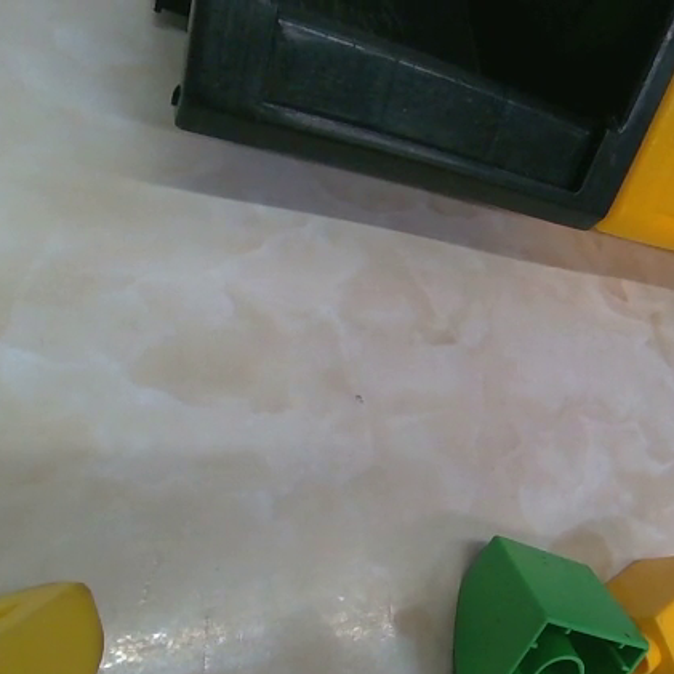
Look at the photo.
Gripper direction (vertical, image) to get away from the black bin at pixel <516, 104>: down.
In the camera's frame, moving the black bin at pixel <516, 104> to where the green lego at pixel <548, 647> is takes 0.4 cm to the right, 12.7 cm down and 1.8 cm back.
